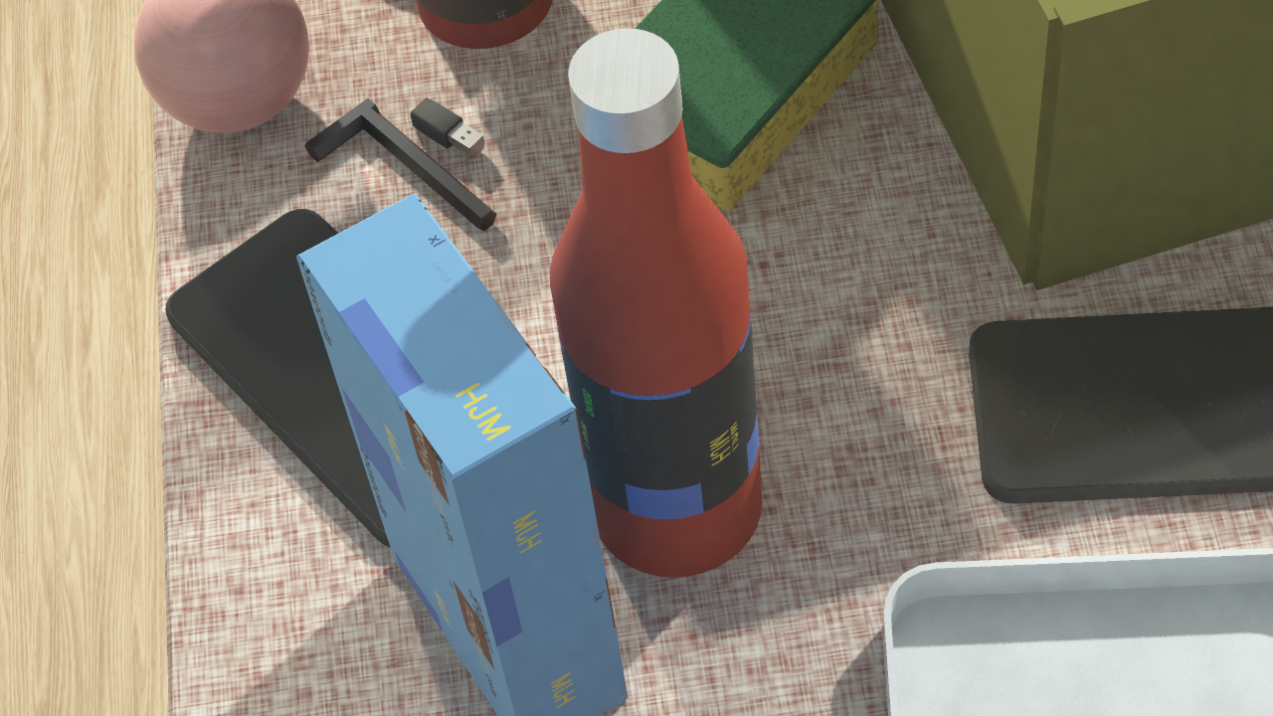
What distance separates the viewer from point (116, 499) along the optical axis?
1.91 meters

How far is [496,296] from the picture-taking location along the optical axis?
0.91 meters

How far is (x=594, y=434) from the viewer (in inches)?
30.61

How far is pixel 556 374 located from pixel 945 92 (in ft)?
0.60

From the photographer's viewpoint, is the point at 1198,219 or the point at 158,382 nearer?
the point at 1198,219

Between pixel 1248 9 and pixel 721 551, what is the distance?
24.9cm

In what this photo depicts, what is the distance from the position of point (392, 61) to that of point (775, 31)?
0.518ft

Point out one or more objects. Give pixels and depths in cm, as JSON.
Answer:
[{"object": "ball", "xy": [222, 60], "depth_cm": 91.2}, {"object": "hex key", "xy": [406, 154], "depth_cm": 94.0}]

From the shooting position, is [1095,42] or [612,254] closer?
[612,254]

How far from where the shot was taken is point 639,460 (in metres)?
0.78

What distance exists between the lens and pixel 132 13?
7.201 feet

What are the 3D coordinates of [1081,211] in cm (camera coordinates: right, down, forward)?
(15.6, -5.1, 86.0)

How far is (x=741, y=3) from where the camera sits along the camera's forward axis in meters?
0.94

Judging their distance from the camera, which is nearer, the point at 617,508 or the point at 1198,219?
the point at 617,508

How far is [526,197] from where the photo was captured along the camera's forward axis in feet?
3.06

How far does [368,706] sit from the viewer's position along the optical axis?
82.0 cm

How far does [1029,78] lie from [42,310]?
4.452ft

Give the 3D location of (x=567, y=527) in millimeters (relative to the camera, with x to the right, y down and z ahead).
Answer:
(-20, 49, 708)
